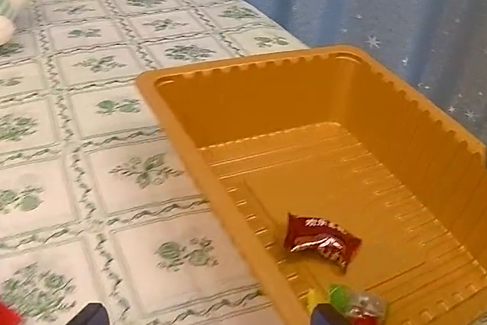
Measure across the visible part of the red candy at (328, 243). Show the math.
Actual size ≈ 4.8 cm
Edge pixels: (287, 228), (354, 253)
Size in the image = √((354 − 287)² + (253 − 228)²) = 72 px
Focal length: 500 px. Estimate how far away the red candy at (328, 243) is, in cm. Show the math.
Distance = focal length × actual size / size in the image = 500 × 4.8 / 72 = 33.3 cm
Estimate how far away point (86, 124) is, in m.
0.405
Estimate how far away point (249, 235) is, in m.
0.246
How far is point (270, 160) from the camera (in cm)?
39.4
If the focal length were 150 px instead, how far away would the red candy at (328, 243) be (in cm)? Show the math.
Distance = focal length × actual size / size in the image = 150 × 4.8 / 72 = 10.0 cm
